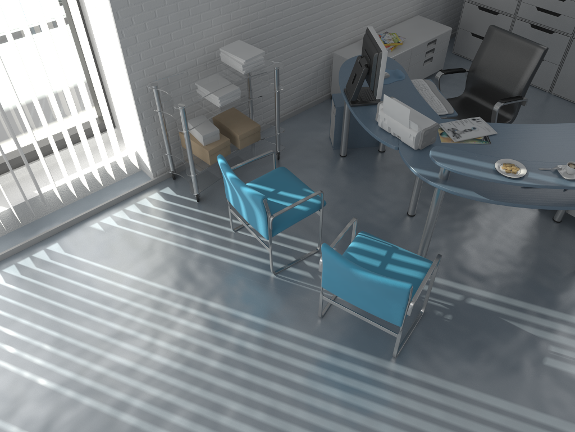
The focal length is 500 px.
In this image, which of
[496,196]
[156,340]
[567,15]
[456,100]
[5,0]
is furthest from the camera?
[567,15]

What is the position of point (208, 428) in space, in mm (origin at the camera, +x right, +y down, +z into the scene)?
(-408, 1090, 2560)

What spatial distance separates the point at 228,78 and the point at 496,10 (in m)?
3.07

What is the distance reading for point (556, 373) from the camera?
2.77m

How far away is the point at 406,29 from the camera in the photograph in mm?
4842

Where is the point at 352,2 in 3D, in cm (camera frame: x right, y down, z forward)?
(57, -188, 440)

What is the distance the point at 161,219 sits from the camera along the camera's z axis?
12.0 feet

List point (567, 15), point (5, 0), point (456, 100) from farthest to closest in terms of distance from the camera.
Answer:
1. point (567, 15)
2. point (456, 100)
3. point (5, 0)

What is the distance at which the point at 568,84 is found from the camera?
4.72m

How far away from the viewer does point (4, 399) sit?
2676mm

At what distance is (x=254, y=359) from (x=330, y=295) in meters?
0.65

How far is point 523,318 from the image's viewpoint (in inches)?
119

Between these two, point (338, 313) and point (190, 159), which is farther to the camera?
point (190, 159)

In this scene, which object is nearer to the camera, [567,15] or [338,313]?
[338,313]

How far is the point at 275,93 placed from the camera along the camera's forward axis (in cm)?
371

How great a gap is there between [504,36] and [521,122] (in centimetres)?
108

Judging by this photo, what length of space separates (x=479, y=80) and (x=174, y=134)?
7.99 feet

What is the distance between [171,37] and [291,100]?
144 cm

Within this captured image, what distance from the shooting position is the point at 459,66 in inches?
209

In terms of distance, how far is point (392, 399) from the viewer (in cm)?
267

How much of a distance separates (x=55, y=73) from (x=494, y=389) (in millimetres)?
3524

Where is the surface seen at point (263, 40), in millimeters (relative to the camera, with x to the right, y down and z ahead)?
(-189, -1387, 3947)

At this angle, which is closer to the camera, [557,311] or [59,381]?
[59,381]
